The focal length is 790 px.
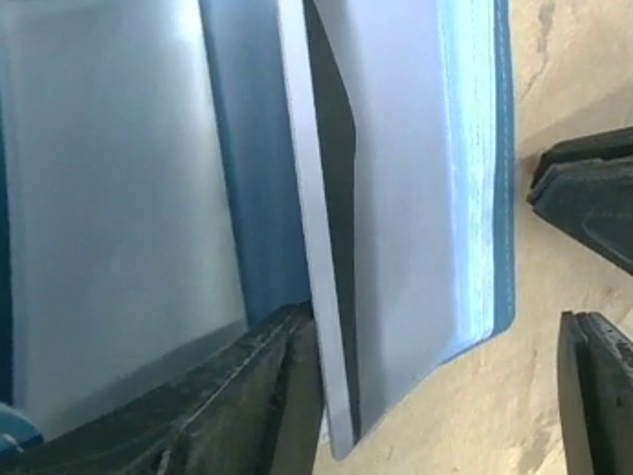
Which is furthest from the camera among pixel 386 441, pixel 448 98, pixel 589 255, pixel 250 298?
pixel 589 255

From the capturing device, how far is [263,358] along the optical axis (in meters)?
0.116

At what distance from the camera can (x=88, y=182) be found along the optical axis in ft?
0.423

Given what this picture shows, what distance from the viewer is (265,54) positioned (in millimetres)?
143

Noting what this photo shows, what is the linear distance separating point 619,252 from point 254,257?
0.094 metres

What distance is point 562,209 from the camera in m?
0.187

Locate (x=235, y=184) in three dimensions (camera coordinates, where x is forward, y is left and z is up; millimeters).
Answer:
(145, 14, 10)

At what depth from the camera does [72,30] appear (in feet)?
0.413

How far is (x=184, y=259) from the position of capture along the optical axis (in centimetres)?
14.0

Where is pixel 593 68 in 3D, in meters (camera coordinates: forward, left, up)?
(0.223, -0.082, 0.050)

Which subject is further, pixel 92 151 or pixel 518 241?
pixel 518 241

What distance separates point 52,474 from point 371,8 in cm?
9.7

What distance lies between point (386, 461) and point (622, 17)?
0.147 metres

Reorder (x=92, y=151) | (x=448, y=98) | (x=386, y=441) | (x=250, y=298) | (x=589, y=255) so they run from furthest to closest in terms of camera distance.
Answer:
(x=589, y=255) → (x=386, y=441) → (x=448, y=98) → (x=250, y=298) → (x=92, y=151)

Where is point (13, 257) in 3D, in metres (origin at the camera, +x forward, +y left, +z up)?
(0.125, 0.042, -0.003)

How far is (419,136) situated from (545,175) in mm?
43

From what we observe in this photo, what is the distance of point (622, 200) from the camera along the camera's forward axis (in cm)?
18.1

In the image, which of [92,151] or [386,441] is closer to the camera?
[92,151]

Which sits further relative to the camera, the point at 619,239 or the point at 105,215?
the point at 619,239

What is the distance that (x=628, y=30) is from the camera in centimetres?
23.0

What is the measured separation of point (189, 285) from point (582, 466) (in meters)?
0.071

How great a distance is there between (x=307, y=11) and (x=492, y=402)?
13.6 centimetres

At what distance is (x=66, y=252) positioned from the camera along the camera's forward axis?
12.7 centimetres
